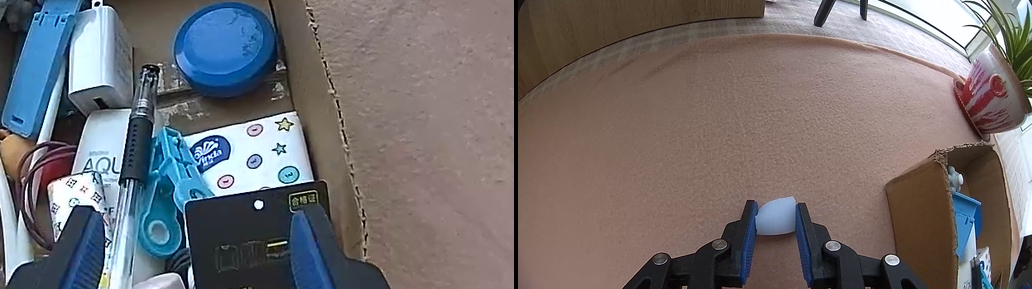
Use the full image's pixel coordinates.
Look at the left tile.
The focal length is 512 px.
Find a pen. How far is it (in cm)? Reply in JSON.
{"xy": [130, 175], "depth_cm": 19.4}
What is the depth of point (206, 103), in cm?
25.1
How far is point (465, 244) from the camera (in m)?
0.193
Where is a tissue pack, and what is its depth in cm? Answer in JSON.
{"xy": [259, 154], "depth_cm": 20.0}
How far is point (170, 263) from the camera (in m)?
0.189
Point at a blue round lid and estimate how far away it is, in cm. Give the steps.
Location: (225, 49)
Edge pixels: (176, 67), (275, 34)
Size in pixels = √((275 − 176)² + (67 − 34)²) = 104 px
Actual size ≈ 5.0 cm
Depth = focal length × actual size ÷ size in pixels = 512 × 5.0 ÷ 104 = 24.6 cm
